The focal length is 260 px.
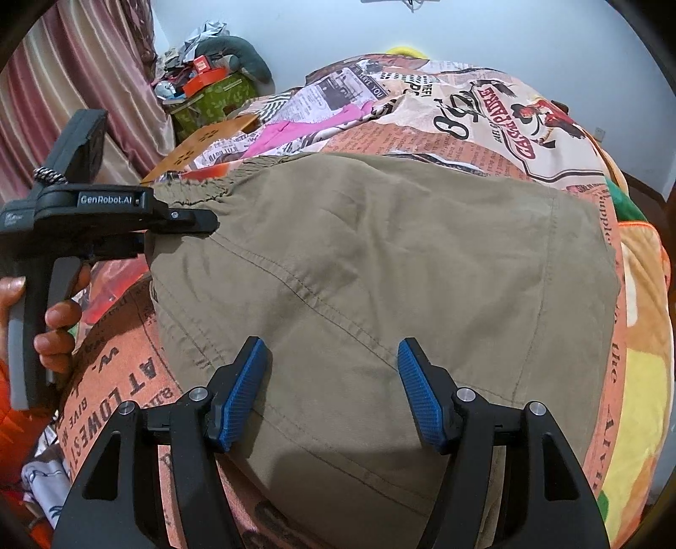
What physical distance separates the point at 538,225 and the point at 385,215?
119mm

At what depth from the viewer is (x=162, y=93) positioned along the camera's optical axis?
3.769ft

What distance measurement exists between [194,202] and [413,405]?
213mm

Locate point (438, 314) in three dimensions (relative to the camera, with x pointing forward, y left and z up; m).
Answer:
(0.122, -0.054, -0.017)

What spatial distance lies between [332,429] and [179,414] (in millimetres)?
58

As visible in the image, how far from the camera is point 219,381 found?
80 millimetres

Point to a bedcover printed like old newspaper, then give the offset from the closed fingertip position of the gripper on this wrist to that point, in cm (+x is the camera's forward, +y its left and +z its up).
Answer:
(464, 126), offset (15.4, -18.5, 25.1)

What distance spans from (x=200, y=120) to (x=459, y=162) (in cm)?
161.9

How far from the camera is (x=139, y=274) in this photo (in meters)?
0.298

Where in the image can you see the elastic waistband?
(198, 188)

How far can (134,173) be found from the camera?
1188 millimetres

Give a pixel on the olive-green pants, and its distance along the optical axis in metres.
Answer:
[380, 270], 0.142 metres

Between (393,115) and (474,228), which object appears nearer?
(474,228)

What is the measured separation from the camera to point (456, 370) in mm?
105

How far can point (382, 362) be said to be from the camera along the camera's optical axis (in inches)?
4.38

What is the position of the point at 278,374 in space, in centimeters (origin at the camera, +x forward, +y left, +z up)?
(10.8, 2.3, -4.1)

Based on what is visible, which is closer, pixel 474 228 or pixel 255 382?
pixel 255 382

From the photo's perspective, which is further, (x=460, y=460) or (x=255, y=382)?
(x=255, y=382)

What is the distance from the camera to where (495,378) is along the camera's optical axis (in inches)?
3.85

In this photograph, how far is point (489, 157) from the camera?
0.843ft
